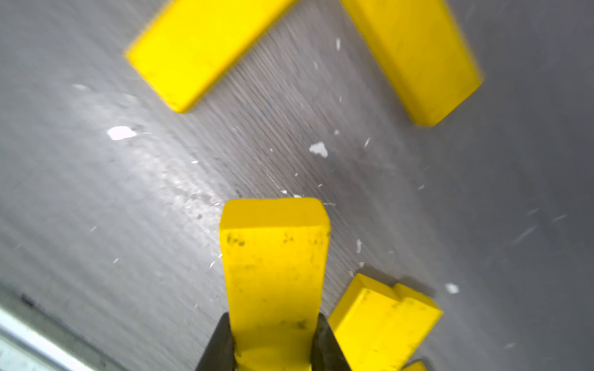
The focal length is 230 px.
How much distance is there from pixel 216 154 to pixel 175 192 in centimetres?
3.1

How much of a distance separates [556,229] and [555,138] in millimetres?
58

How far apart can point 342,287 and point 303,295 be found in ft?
0.308

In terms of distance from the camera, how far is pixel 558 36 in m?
0.128

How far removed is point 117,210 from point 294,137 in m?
0.104

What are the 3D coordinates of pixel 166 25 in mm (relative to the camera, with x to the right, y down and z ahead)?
(-53, -60, 92)

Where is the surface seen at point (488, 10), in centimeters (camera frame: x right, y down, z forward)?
(9.3, -7.9, 12.1)

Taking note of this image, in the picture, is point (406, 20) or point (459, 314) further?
point (459, 314)

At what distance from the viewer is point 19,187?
0.375 ft

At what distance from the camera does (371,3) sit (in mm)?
101

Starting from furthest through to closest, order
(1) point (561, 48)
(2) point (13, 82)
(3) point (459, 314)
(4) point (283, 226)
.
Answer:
(3) point (459, 314), (1) point (561, 48), (2) point (13, 82), (4) point (283, 226)

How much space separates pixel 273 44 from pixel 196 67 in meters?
0.038

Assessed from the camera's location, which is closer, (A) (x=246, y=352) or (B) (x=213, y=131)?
(A) (x=246, y=352)

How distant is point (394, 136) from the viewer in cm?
13.1

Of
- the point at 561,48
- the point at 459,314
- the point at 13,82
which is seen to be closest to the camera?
the point at 13,82

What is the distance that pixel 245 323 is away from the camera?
2.86 inches

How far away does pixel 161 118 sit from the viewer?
0.114m

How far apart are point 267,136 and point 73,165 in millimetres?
101

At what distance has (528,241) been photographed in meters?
0.161

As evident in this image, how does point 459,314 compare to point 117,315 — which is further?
point 459,314

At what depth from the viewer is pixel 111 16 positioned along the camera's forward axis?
10.1 cm

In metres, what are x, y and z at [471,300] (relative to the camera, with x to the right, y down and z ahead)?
(0.121, 0.075, 0.169)

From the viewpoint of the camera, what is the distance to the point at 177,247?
133 mm
